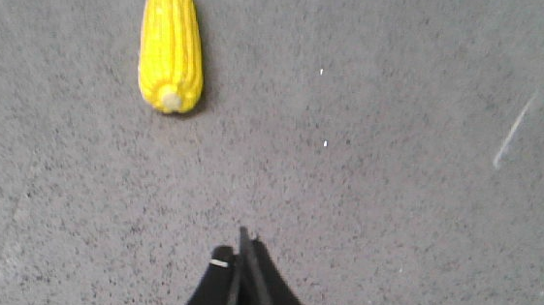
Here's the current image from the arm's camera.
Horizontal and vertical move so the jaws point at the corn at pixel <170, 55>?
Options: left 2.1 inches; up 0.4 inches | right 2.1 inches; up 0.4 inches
left 2.1 inches; up 0.4 inches

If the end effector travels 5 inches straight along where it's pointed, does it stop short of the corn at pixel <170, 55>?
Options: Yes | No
Yes

